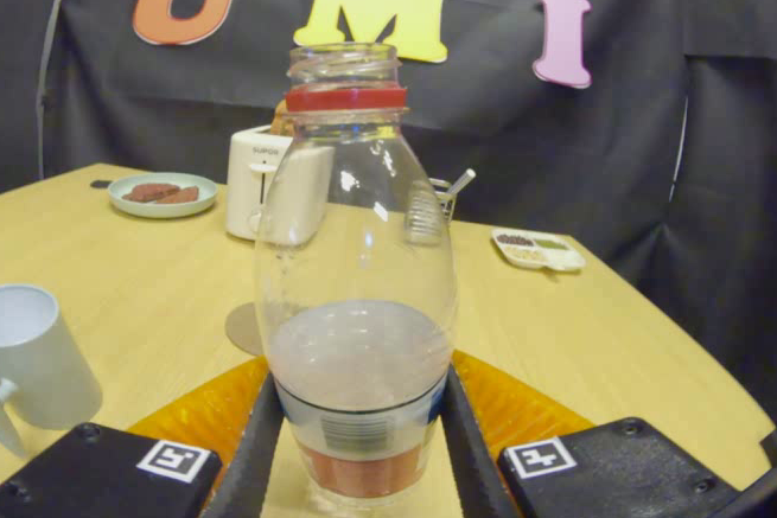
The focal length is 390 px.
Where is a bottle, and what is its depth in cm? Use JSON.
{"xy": [354, 242], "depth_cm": 9.5}
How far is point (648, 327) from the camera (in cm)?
36.6
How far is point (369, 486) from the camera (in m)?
0.116
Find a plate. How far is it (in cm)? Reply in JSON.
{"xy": [142, 209], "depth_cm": 50.5}
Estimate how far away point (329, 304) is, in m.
0.096
